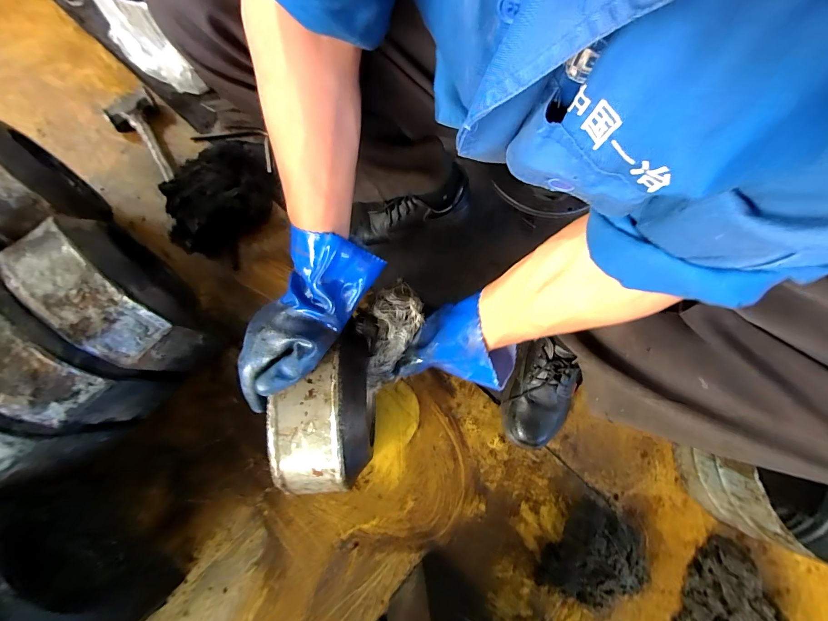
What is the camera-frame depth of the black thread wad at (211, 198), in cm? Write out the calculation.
Edge pixels: (249, 147), (184, 251)
Physical size across the view ≈ 23.4 cm
Size in the image = sqrt((249 - 184)^2 + (251 - 147)^2) = 123 px
Focal length ≈ 350 px
Depth = focal length * physical size / size in the image = 350 * 23.4 / 123 = 66.6 cm
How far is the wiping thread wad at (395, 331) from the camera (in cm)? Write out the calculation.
Edge pixels: (419, 297), (369, 389)
Physical size across the view ≈ 13.6 cm
Size in the image = sqrt((419 - 369)^2 + (389 - 297)^2) = 105 px
Depth = focal length * physical size / size in the image = 350 * 13.6 / 105 = 45.3 cm
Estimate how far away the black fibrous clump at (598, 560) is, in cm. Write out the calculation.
Edge pixels: (564, 526), (646, 580)
Physical size across the view ≈ 15.4 cm
Size in the image = sqrt((646 - 564)^2 + (580 - 526)^2) = 98 px
Depth = focal length * physical size / size in the image = 350 * 15.4 / 98 = 55.0 cm
